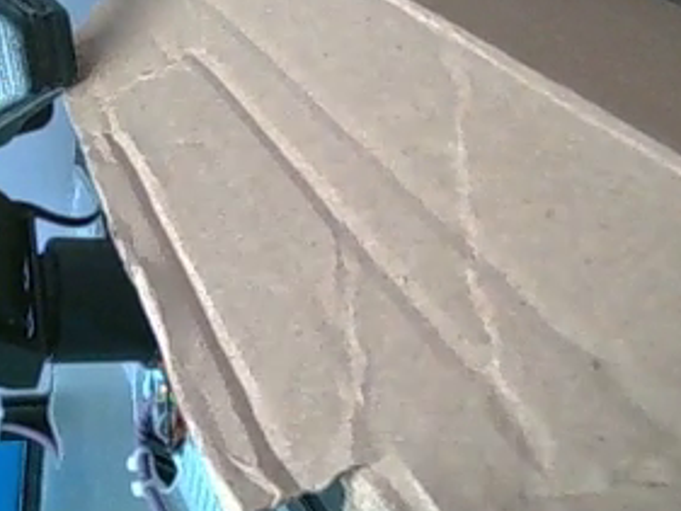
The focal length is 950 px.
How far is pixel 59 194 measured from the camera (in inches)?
29.76

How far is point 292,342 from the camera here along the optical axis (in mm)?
108

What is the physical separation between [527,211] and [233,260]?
1.51 inches

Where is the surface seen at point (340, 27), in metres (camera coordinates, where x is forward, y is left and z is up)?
(0.139, 0.000, 0.033)

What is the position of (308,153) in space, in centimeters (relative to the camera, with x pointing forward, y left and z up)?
(12.7, 0.4, 1.4)

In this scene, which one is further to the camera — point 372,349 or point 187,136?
point 187,136

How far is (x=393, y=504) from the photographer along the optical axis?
3.55 inches

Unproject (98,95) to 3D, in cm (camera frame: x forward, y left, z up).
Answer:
(16.6, 4.3, 2.8)

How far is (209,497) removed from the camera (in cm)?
43.1

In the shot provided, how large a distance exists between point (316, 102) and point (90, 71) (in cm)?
6.2

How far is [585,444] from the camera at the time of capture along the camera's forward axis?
0.084 meters

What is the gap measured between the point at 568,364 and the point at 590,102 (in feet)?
0.104

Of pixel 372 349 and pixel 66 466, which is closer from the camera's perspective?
pixel 372 349

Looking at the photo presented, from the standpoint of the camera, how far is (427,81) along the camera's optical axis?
122 mm

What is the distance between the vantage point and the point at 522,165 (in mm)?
106

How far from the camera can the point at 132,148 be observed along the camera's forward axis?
0.481 ft

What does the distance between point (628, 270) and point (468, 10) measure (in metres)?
0.059

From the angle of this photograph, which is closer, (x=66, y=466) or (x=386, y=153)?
(x=386, y=153)

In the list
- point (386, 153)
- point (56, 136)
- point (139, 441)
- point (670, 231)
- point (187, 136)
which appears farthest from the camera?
point (56, 136)

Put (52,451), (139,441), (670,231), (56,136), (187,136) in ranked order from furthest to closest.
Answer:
(52,451) → (56,136) → (139,441) → (187,136) → (670,231)

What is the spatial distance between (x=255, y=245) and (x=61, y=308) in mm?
334

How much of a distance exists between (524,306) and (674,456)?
0.021 m

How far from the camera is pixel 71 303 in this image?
1.424ft
